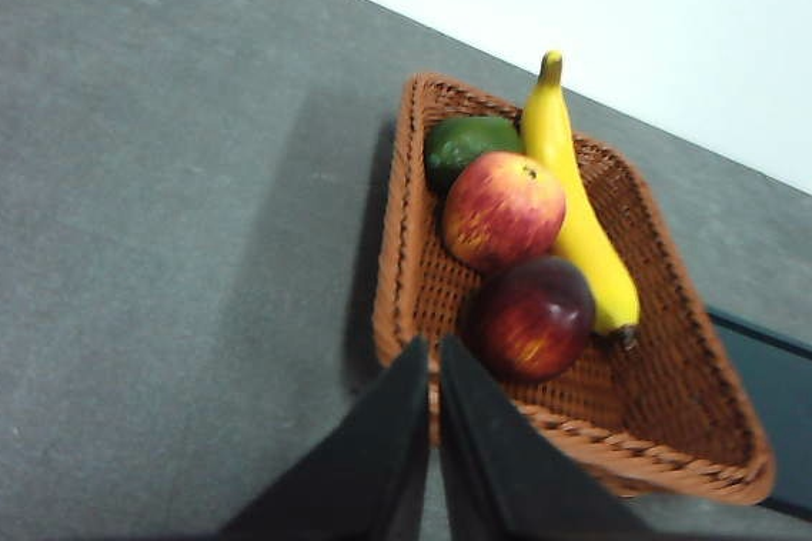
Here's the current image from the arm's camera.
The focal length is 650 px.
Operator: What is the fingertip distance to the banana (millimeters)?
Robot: I'd put it at 317 millimetres.
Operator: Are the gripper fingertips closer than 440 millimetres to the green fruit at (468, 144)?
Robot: Yes
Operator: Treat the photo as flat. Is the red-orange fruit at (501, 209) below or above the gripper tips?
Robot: The red-orange fruit at (501, 209) appears above the gripper tips in the photo.
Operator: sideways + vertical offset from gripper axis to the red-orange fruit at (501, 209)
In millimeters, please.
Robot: Move 36 millimetres to the right and 61 millimetres down.
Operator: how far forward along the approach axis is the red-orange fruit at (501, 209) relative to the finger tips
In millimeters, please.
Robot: The red-orange fruit at (501, 209) is 232 millimetres ahead.
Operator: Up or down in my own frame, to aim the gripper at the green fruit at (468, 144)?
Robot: In the gripper frame, the vertical direction toward the green fruit at (468, 144) is down.
